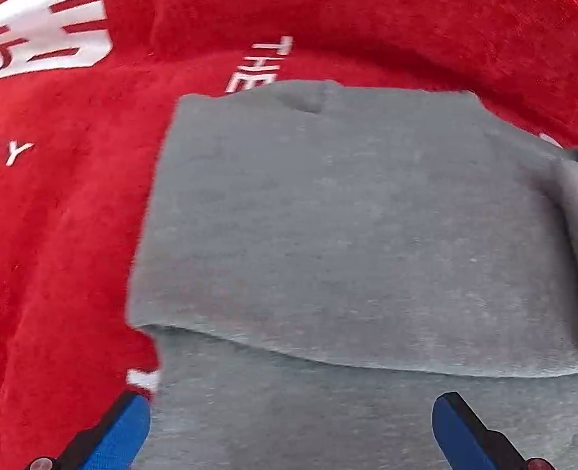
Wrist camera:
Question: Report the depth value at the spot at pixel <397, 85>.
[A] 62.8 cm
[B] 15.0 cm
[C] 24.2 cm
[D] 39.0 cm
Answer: [C] 24.2 cm

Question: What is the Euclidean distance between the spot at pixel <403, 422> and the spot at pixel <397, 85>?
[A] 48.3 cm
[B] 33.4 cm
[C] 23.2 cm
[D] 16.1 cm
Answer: [C] 23.2 cm

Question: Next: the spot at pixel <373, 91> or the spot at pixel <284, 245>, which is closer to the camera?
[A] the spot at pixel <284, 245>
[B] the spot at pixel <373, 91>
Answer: [A] the spot at pixel <284, 245>

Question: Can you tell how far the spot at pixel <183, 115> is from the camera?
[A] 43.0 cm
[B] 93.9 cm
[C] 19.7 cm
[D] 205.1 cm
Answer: [C] 19.7 cm

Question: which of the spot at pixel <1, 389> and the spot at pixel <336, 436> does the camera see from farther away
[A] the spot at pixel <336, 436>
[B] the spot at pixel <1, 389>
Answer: [B] the spot at pixel <1, 389>

